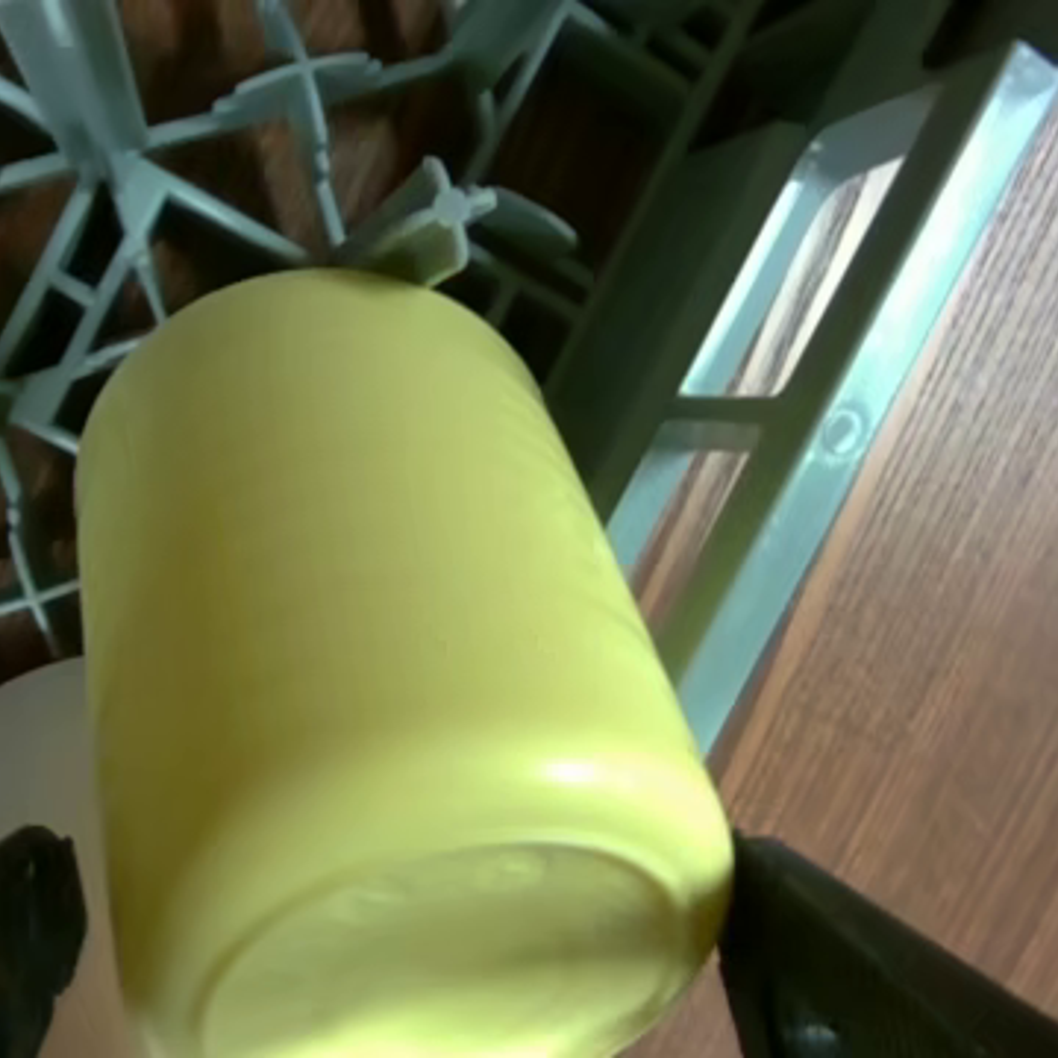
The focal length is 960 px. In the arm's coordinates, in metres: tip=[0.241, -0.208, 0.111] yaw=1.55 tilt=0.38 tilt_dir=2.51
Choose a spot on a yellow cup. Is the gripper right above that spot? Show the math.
Yellow cup: pixel (421, 850)
Where the gripper would land: (394, 876)
Offset right in the image ~ -0.002 m
Offset up in the image ~ 0.011 m
Image right, in the arm's axes = (cos(yaw), sin(yaw)) = (cos(1.55), sin(1.55)) = (0.021, 1.000)
Image up, in the arm's axes = (-sin(yaw), cos(yaw)) = (-1.000, 0.021)
Move = offset right * image right + offset up * image up = -0.002 * (0.021, 1.000) + 0.011 * (-1.000, 0.021) = (-0.011, -0.002) m
New position = tip + move = (0.241, -0.208) + (-0.011, -0.002) = (0.230, -0.210) m
Distance to move = sqrt((-0.011)**2 + (-0.002)**2) = 0.011 m
Lined up (within 0.02 m)? 0.011 < 0.02, so yes
